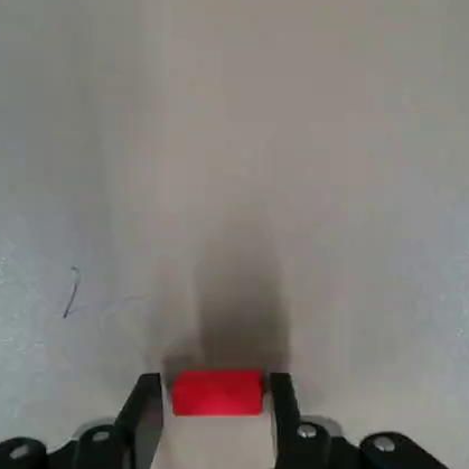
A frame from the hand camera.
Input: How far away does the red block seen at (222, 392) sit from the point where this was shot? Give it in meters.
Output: Maybe 0.149 m.
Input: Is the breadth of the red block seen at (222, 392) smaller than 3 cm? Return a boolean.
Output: true
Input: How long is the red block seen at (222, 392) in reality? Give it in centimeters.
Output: around 3.2 cm
